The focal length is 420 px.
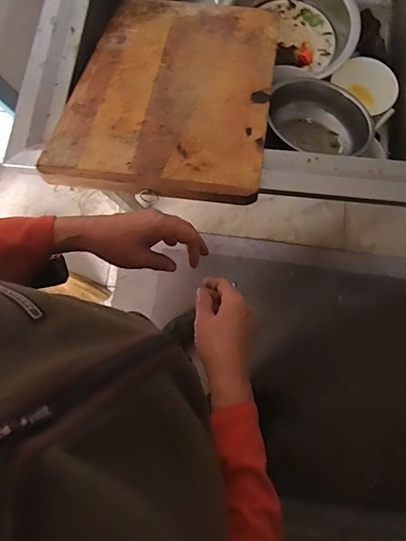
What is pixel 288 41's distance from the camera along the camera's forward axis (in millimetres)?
916

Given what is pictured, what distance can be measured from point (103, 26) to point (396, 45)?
0.651 meters

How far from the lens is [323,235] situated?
58.64 inches

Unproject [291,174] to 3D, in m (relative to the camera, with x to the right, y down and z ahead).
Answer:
(0.147, -0.162, 0.661)

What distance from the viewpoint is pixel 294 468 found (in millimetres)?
1493

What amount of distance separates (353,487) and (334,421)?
198 millimetres

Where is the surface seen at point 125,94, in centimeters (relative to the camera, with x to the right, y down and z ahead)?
(-13.8, -31.8, 72.0)

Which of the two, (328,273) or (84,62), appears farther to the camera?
(328,273)

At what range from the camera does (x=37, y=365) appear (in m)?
0.274

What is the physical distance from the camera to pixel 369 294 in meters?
1.446

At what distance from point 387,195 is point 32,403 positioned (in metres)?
0.584

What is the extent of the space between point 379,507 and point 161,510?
1.336m

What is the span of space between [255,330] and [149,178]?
935mm

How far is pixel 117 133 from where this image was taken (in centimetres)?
67.9

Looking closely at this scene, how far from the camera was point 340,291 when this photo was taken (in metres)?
1.436

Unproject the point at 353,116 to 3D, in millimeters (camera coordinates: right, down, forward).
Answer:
(303, -310, 773)

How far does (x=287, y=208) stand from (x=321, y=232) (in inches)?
6.26

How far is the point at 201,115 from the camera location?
68.8cm

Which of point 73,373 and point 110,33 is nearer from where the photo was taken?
point 73,373

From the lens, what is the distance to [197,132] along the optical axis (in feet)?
2.192

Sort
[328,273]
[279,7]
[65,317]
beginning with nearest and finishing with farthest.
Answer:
[65,317] → [279,7] → [328,273]

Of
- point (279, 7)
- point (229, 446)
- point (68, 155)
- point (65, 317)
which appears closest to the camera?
point (65, 317)

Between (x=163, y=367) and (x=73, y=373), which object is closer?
(x=73, y=373)
